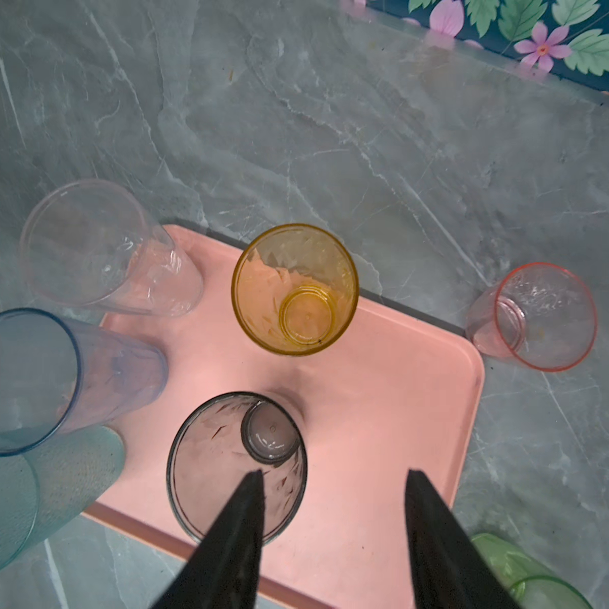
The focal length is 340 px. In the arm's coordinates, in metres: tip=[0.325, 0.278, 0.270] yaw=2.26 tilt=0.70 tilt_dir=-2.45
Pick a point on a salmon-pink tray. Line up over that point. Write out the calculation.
Salmon-pink tray: at (385, 394)
Where the gripper would land: (326, 415)
Error right in the image ≈ 0.061 m
Error up in the image ≈ 0.020 m
Image right, in the arm's axes = (cos(yaw), sin(yaw)) = (cos(2.26), sin(2.26)) = (-0.636, 0.772)
Image up, in the arm's axes = (-sin(yaw), cos(yaw)) = (-0.772, -0.636)
Move = error right × image right + error up × image up = 0.061 × (-0.636, 0.772) + 0.020 × (-0.772, -0.636) = (-0.054, 0.034) m
New position = tip + move = (0.325, 0.278) + (-0.054, 0.034) = (0.271, 0.312) m
Distance to move = √((-0.054)² + 0.034²) = 0.064 m
Lined up before moving (within 0.02 m)? 0.064 ≥ 0.02, so no
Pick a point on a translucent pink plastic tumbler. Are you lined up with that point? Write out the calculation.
Translucent pink plastic tumbler: at (514, 315)
Where the gripper would land: (326, 415)
Error right in the image ≈ 0.199 m
Error up in the image ≈ 0.097 m
Image right, in the arm's axes = (cos(yaw), sin(yaw)) = (cos(2.26), sin(2.26)) = (-0.636, 0.772)
Image up, in the arm's axes = (-sin(yaw), cos(yaw)) = (-0.772, -0.636)
Move = error right × image right + error up × image up = 0.199 × (-0.636, 0.772) + 0.097 × (-0.772, -0.636) = (-0.201, 0.092) m
New position = tip + move = (0.325, 0.278) + (-0.201, 0.092) = (0.124, 0.370) m
Distance to move = √((-0.201)² + 0.092²) = 0.221 m
Lined up (within 0.02 m)? 0.221 ≥ 0.02, so no
